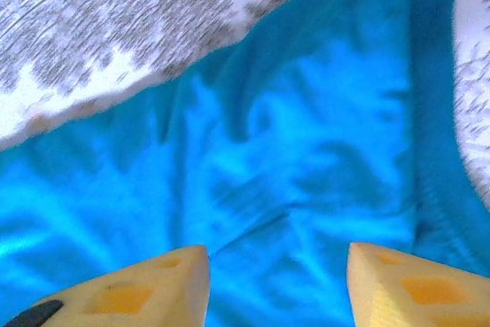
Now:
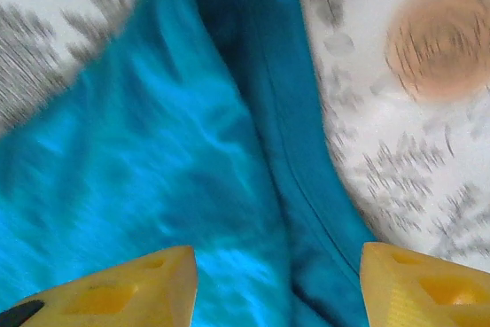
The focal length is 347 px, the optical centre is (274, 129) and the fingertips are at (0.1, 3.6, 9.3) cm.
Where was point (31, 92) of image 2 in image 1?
[199, 43]
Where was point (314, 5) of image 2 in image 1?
out of view
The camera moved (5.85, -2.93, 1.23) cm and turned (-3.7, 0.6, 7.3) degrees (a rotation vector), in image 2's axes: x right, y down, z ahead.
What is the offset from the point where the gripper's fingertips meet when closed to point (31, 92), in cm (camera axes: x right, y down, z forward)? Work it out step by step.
Same point in image 1: (199, 43)
Lens distortion: small
Corrected for the turn = (199, 43) rotated by (3.7, -0.6, -7.3) degrees = (182, 29)
Shift in x = 182 − 31 = 151 px
Pixels from centre = 182 − 274 = -92 px
Depth = (focal length × move right − pixels from centre × move ahead) ÷ shift = (347 × 5.85 − (-92) × 1.23) ÷ 151 = (2029.95 − (-113.16)) ÷ 151 = 2143.11 ÷ 151 = 14.2 cm
Right of the camera ≈ -10.1 cm
Down from the camera ≈ -1.5 cm
From the fingertips = (right, down, depth) − fingertips = (-10.1, -1.5, 14.2) − (0.1, 3.6, 9.3) = (-10.2, -5.1, 4.9) cm
Would closing now pinch that exact spot? no
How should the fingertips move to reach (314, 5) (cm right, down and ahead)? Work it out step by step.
Same point in image 1: out of view, so can't triangulate
Depth by eye ≈ 11.7 cm
Right of the camera = (x − centre x) × depth ÷ focal length = (314 − 274) × 11.7 ÷ 347 = 1.3 cm
Down from the camera = (y − centre y) × depth ÷ focal length = (5 − 129) × 11.7 ÷ 347 = -4.2 cm
From the fingertips = (right, down, depth) − fingertips = (1.3, -4.2, 11.7) − (0.1, 3.6, 9.3) = (1.2, -7.8, 2.4) cm
Would closing now pinch that exact spot? no
